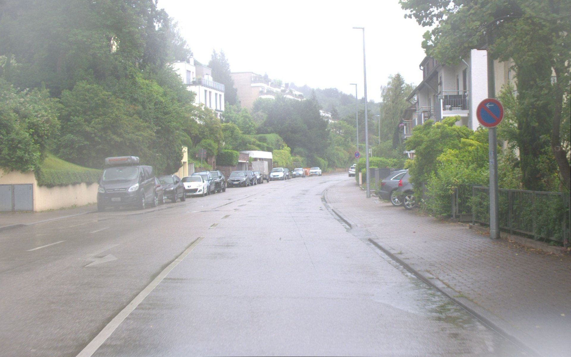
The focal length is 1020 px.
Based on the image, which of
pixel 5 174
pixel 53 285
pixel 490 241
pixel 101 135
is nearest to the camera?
pixel 53 285

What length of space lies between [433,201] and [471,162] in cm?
190

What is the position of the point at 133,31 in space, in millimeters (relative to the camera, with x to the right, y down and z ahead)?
(-8841, -8353, 59856)

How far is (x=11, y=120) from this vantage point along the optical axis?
41.3 meters

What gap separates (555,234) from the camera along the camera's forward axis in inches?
688

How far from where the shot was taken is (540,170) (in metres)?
22.3

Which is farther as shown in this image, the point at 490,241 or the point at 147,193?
the point at 147,193

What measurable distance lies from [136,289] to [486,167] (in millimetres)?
16551

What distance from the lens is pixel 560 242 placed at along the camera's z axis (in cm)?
1807

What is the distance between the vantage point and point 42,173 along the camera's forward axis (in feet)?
136

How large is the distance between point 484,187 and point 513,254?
22.0ft

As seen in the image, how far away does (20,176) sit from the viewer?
136 ft

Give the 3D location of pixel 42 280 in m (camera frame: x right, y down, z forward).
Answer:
(-3.34, 1.45, 14.07)

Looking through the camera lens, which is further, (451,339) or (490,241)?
(490,241)

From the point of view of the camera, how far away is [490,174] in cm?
2379

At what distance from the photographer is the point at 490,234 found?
21636 millimetres

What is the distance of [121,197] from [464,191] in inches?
789

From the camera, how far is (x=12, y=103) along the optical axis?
41.6 meters

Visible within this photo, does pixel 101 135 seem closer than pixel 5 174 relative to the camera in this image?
No

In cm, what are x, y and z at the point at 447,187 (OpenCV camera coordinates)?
(438, 34, 2728)

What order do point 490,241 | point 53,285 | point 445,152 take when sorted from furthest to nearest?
point 445,152, point 490,241, point 53,285

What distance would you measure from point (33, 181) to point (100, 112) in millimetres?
14257

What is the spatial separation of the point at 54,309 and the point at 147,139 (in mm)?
45505
